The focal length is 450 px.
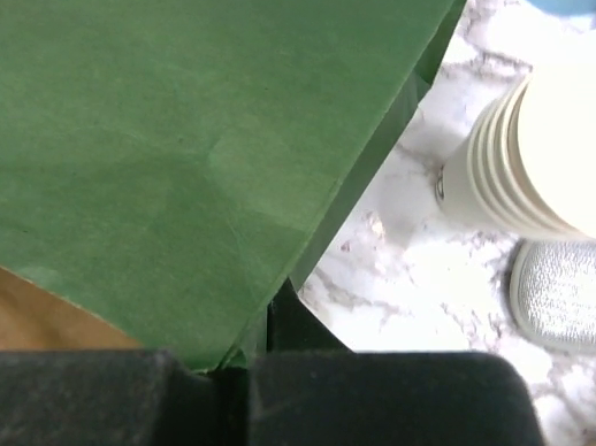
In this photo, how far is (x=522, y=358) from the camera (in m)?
0.350

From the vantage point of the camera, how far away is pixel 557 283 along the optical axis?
33.9 centimetres

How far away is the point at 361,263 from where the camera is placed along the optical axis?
0.357 meters

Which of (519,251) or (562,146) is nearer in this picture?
(562,146)

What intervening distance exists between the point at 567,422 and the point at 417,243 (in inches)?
6.89

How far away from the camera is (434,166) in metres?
0.361

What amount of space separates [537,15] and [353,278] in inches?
10.36

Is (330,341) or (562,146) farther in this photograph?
(562,146)

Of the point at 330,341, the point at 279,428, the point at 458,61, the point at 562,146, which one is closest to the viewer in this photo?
the point at 279,428

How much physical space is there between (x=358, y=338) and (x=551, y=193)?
20.5 centimetres

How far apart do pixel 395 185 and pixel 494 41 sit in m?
0.145

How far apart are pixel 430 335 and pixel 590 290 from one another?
121mm

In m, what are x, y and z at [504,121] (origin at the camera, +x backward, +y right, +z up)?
(-0.204, 0.093, 0.046)

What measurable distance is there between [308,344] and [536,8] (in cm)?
39.8

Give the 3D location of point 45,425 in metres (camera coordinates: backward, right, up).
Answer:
(-0.031, -0.017, -0.014)

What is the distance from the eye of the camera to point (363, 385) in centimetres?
3.3

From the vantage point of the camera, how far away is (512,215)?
8.91 inches

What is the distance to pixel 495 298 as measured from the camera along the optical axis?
0.353m

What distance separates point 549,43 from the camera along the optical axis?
0.366 meters

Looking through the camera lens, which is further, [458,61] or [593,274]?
[458,61]

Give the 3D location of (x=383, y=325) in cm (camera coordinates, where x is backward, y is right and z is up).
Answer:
(-35.3, 6.6, -8.0)

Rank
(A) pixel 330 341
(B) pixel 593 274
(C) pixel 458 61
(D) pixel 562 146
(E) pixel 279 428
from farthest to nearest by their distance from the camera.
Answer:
(C) pixel 458 61 → (B) pixel 593 274 → (D) pixel 562 146 → (A) pixel 330 341 → (E) pixel 279 428

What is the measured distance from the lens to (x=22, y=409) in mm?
31
